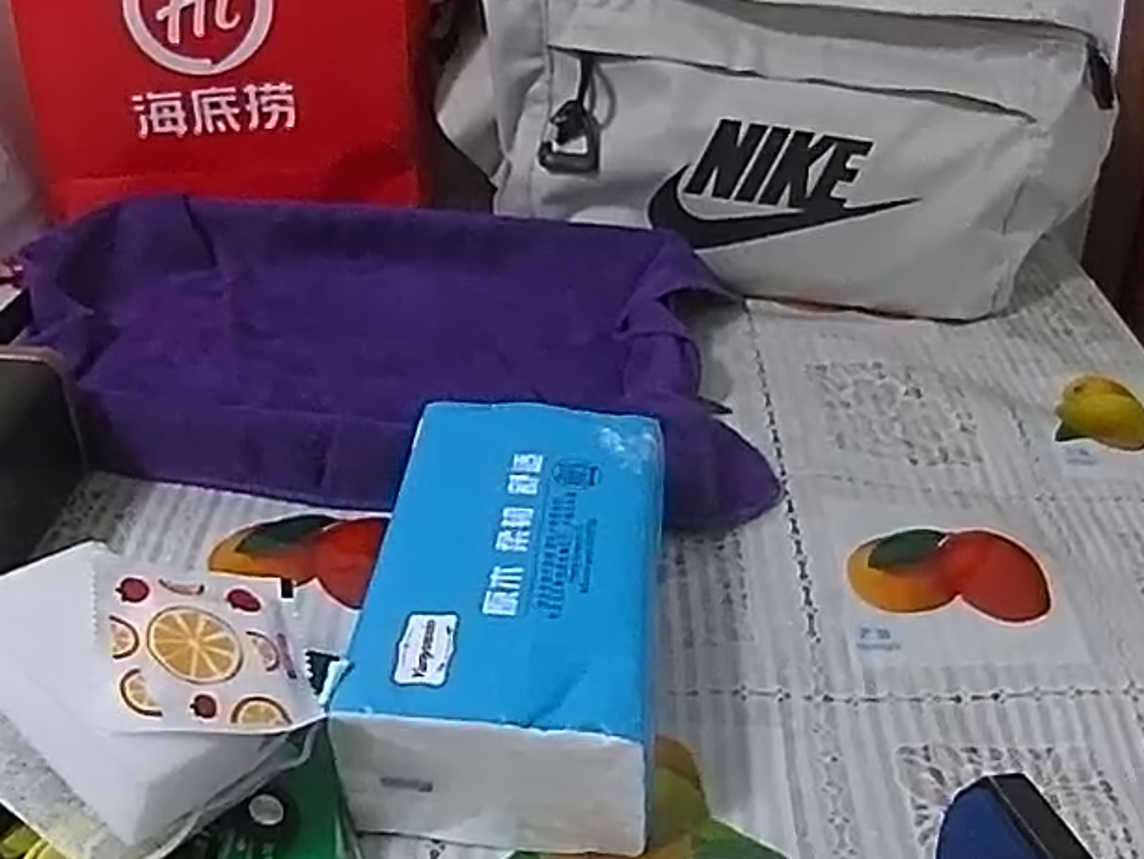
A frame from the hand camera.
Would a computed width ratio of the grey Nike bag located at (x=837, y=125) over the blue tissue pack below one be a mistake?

yes

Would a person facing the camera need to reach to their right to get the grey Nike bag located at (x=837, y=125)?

no

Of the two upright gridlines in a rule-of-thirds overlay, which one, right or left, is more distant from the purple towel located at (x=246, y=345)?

right

